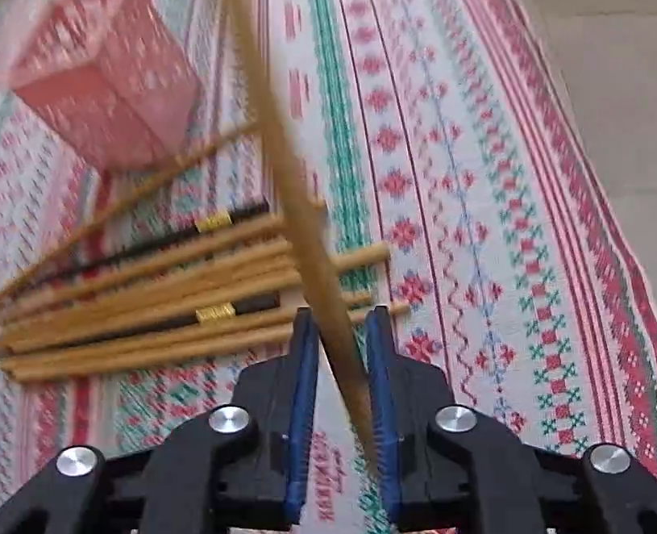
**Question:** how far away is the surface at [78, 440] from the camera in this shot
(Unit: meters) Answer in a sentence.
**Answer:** The surface at [78, 440] sits about 0.236 m away.

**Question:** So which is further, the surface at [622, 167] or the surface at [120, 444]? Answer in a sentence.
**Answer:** The surface at [622, 167] is further away.

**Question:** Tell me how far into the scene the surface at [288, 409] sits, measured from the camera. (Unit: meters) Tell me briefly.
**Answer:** Approximately 0.085 m.

